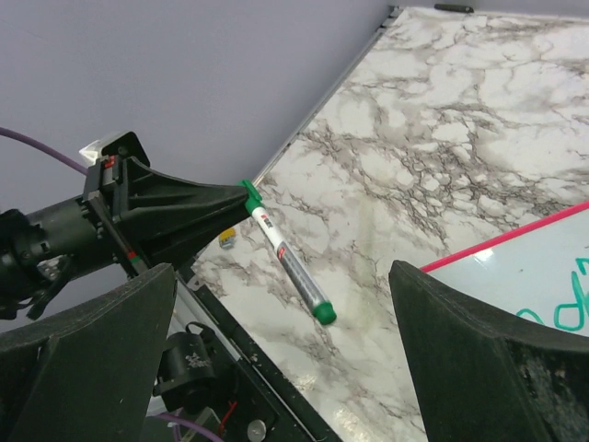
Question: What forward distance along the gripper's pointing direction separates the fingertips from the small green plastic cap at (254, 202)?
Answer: Approximately 9.0cm

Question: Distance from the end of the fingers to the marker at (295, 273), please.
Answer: Approximately 6.2cm

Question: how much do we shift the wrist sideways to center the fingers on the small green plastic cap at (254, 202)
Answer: 2.2cm to the left

